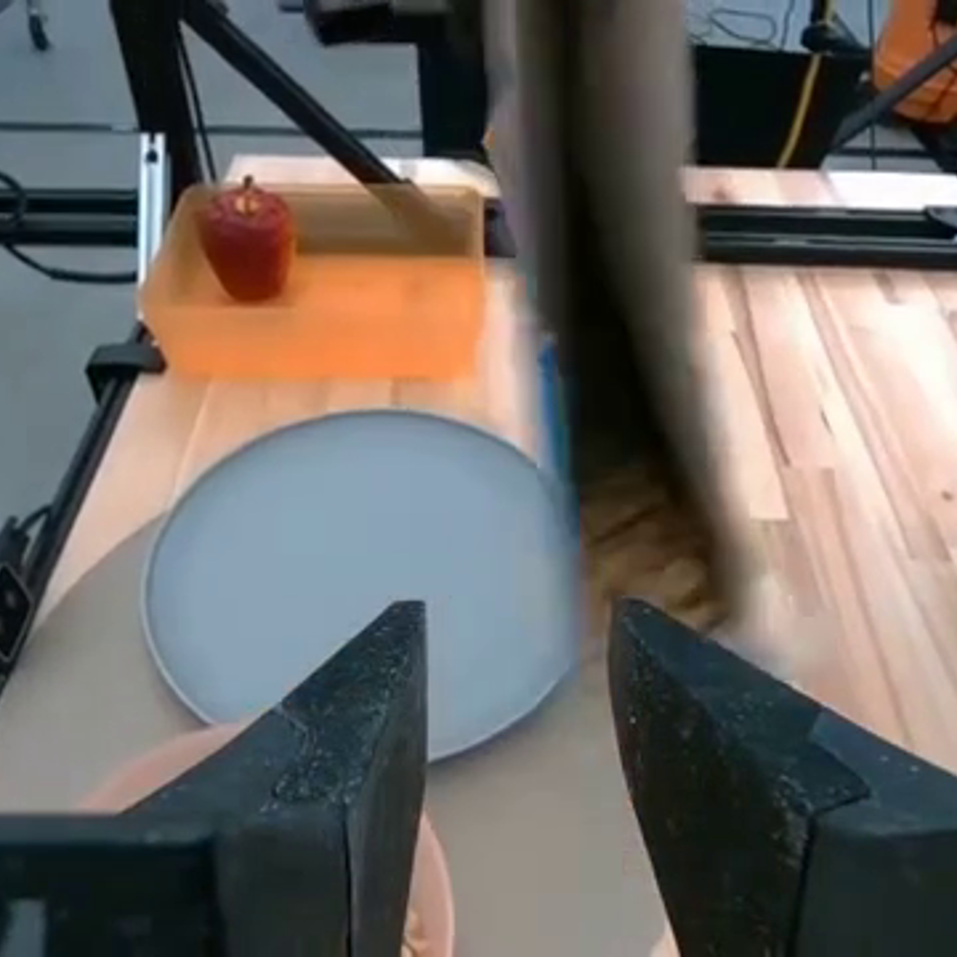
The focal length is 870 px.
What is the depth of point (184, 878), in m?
0.04
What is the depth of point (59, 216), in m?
0.79
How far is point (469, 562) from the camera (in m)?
0.53
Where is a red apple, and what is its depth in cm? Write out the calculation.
Position in the image: (248, 235)
Endpoints: (225, 193), (280, 290)
Size in the image = √((280 − 225)² + (290 − 193)²) = 112 px
Physical size ≈ 8.6 cm
Distance = focal length × physical size / size in the image = 870 × 8.6 / 112 = 66.8 cm
